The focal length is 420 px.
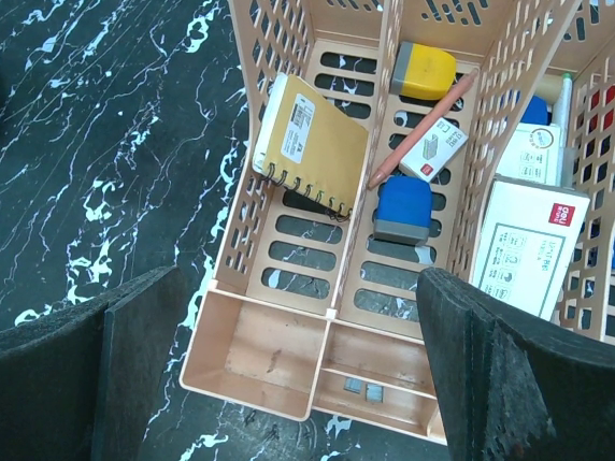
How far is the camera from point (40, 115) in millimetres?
427

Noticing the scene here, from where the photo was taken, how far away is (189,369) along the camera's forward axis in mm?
274

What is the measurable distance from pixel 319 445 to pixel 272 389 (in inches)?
2.38

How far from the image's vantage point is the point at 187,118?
408mm

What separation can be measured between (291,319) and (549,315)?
18.8cm

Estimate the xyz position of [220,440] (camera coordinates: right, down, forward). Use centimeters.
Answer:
(-6.9, 16.7, 33.8)

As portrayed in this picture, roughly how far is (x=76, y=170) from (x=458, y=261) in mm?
356

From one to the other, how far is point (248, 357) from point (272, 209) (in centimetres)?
12.6

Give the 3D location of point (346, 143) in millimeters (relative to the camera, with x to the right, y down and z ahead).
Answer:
(32, -71, 346)

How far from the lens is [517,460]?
80 millimetres

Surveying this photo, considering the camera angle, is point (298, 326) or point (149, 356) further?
point (298, 326)

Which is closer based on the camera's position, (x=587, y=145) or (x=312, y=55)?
(x=587, y=145)

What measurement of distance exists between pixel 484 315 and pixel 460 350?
0.016 meters

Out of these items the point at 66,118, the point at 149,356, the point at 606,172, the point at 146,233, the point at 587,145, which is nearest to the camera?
the point at 149,356

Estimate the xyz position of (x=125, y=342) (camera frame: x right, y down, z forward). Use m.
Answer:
(-0.046, 0.028, 0.108)

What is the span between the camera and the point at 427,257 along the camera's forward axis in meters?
0.352

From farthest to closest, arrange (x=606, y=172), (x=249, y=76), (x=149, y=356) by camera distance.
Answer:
(x=606, y=172) → (x=249, y=76) → (x=149, y=356)

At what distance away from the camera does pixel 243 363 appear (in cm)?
34.6

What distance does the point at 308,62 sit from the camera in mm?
397

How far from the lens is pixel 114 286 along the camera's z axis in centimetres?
37.7

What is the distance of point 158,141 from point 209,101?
61mm

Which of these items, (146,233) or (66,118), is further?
(66,118)

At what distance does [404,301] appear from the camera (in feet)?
1.134
